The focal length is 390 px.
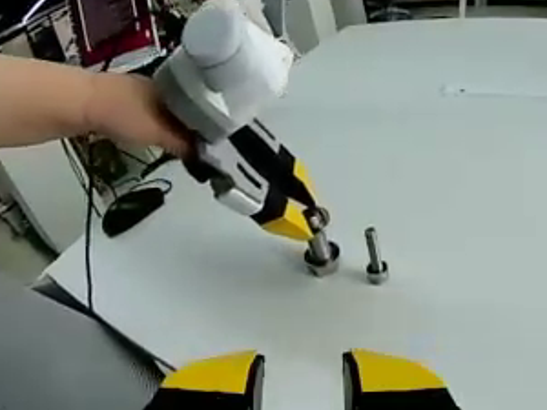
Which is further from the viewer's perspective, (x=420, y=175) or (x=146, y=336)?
(x=420, y=175)

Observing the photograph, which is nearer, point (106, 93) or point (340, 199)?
point (106, 93)

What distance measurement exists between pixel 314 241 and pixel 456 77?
0.51 metres

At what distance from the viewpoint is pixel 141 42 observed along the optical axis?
2.346ft

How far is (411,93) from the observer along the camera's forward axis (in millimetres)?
643

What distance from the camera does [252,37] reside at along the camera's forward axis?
0.683ft

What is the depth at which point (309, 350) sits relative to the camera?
30.8cm

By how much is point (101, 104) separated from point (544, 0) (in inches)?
201.90

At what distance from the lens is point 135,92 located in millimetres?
244

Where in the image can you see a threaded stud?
(318, 243)

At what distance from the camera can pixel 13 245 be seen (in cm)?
251.0

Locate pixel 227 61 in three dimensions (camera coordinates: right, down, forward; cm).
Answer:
(-2.6, -7.9, 20.2)

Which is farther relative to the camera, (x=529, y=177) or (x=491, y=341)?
(x=529, y=177)

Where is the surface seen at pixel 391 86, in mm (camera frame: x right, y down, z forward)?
(227, -229, 699)

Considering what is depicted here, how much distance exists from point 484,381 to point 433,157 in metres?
0.31

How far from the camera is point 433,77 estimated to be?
0.68 m

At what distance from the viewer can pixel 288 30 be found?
3439mm

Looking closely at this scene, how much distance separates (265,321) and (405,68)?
0.65m
